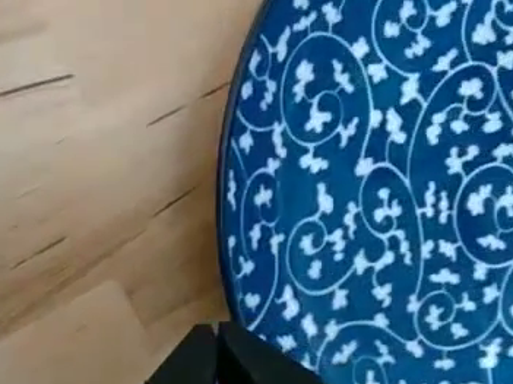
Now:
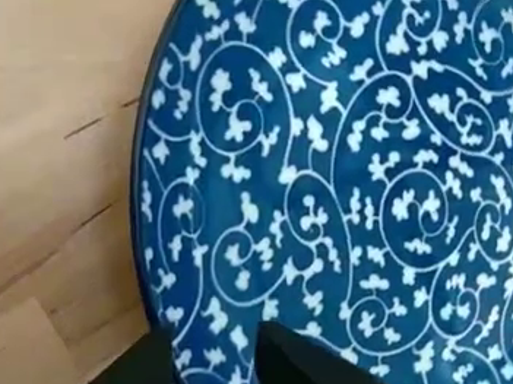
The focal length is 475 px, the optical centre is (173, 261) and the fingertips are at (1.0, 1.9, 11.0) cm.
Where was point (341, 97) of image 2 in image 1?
[422, 89]
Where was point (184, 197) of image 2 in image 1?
[265, 187]
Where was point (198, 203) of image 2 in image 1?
[276, 193]
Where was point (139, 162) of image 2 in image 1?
[226, 152]
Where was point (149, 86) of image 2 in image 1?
[239, 77]
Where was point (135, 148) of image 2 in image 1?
[223, 138]
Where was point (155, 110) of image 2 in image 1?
[243, 101]
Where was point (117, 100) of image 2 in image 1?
[198, 89]
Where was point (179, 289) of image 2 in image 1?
[256, 276]
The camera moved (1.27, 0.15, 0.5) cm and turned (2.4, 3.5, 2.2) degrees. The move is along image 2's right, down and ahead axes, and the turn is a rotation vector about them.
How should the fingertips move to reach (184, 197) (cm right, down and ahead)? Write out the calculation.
Same point in image 1: (265, 187)
Lens distortion: small
Without the rotation = (265, 187) rotated by (-2.4, -3.5, -2.2) degrees = (232, 205)
Shift in x = 232 − 184 = 48 px
Pixels from centre = 232 − 173 = 59 px
Depth = (focal length × move right − pixels from centre × move ahead) / shift = (475 × 1.27 − 59 × 0.5) / 48 = (603.25 − 29.5) / 48 = 573.75 / 48 = 12.0 cm
Right of the camera = (x − centre x) × depth / focal length = (184 − 173) × 12.0 / 475 = 0.3 cm
Down from the camera = (y − centre y) × depth / focal length = (197 − 261) × 12.0 / 475 = -1.6 cm
From the fingertips = (right, down, depth) − fingertips = (0.3, -1.6, 12.0) − (1.0, 1.9, 11.0) = (-0.7, -3.5, 1.0) cm
If I closed now, would that point be between the fingertips? no
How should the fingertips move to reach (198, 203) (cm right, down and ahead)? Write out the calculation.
Same point in image 1: (276, 193)
Lens distortion: small
Without the rotation = (276, 193) rotated by (-2.4, -3.5, -2.2) degrees = (243, 211)
Shift in x = 243 − 198 = 45 px
Pixels from centre = 243 − 173 = 70 px
Depth = (focal length × move right − pixels from centre × move ahead) / shift = (475 × 1.27 − 70 × 0.5) / 45 = (603.25 − 35) / 45 = 568.25 / 45 = 12.6 cm
Right of the camera = (x − centre x) × depth / focal length = (198 − 173) × 12.6 / 475 = 0.7 cm
Down from the camera = (y − centre y) × depth / focal length = (203 − 261) × 12.6 / 475 = -1.5 cm
From the fingertips = (right, down, depth) − fingertips = (0.7, -1.5, 12.6) − (1.0, 1.9, 11.0) = (-0.3, -3.4, 1.6) cm
If I closed now, would that point be between the fingertips? no
